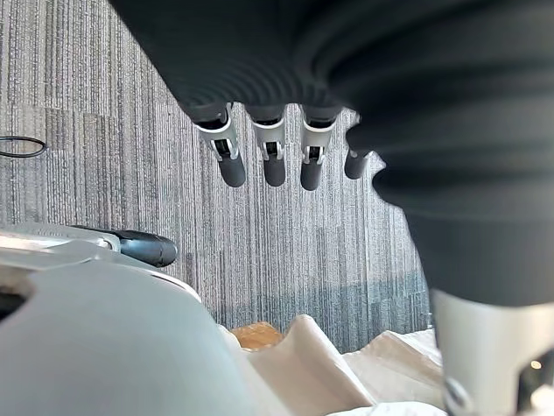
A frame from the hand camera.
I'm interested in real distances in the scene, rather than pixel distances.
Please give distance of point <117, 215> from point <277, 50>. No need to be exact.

approx. 21 inches

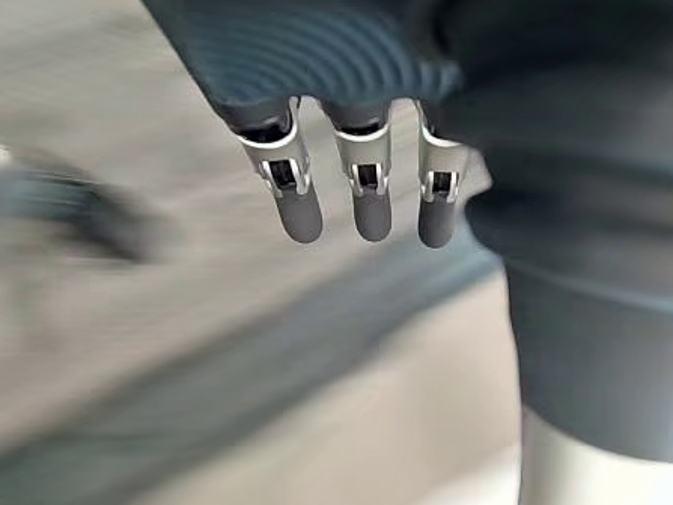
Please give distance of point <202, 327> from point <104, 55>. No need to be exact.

approx. 13 inches

